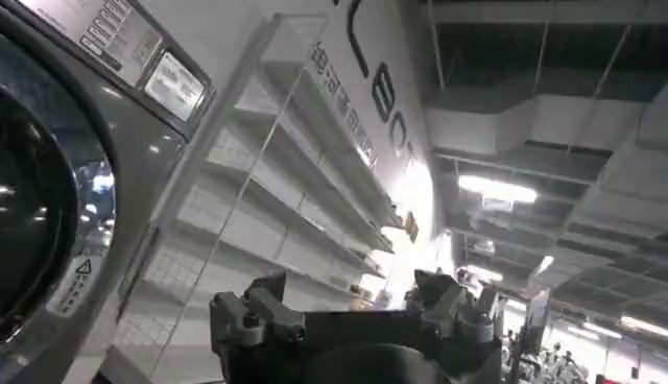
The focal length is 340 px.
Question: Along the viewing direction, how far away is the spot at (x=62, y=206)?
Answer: Around 51.5 cm

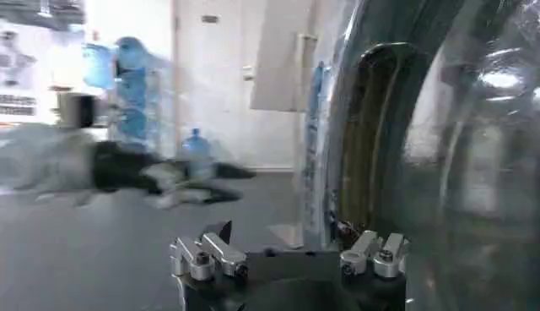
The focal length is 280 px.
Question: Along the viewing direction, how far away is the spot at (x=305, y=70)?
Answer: Around 143.2 cm

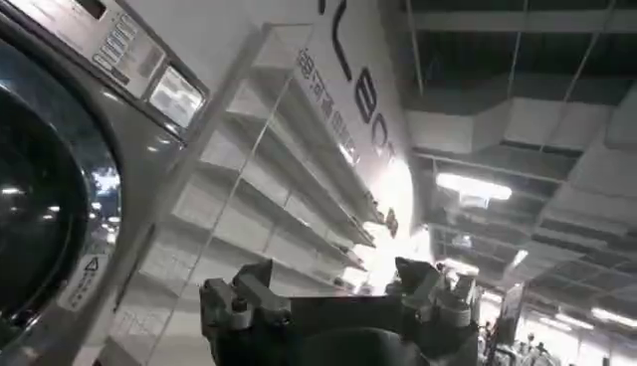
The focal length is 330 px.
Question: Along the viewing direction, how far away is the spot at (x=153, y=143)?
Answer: Around 61.3 cm

